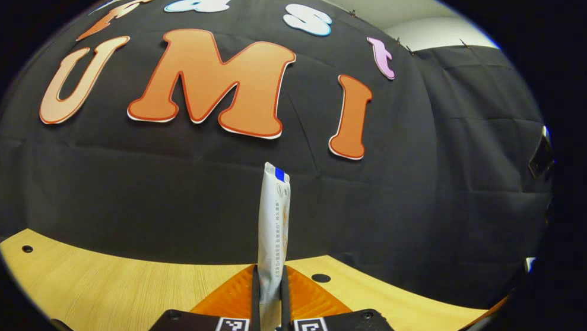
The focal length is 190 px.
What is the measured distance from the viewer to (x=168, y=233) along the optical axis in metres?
0.36

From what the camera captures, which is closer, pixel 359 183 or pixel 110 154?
pixel 110 154

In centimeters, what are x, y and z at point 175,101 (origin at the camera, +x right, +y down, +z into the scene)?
(-25.8, -17.4, 34.9)

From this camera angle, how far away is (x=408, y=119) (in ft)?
2.51

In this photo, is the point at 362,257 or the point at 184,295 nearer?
the point at 184,295

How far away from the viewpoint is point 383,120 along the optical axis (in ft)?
2.28

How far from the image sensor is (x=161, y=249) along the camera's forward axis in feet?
1.12

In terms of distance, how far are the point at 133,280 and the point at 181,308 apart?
0.15 m

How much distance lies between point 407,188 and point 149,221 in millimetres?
885

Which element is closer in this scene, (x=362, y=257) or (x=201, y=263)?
(x=201, y=263)

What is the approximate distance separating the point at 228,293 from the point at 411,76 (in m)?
1.19

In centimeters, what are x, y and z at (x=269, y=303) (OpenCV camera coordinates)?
(-1.3, 10.4, 9.5)

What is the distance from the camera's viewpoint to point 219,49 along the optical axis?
0.39 meters

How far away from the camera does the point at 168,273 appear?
319 mm

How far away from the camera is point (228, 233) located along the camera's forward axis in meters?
0.43

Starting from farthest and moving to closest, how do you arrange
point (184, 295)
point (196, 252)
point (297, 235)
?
point (297, 235)
point (196, 252)
point (184, 295)

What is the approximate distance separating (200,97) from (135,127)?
17.1 centimetres

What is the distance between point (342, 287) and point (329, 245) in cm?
20.4

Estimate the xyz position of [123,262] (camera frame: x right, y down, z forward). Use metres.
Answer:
(-0.432, 0.275, 0.276)

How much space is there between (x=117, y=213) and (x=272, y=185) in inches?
17.33

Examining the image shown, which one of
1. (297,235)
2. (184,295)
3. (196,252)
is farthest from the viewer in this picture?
(297,235)

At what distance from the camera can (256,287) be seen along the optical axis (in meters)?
0.09

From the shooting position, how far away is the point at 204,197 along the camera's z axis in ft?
1.31
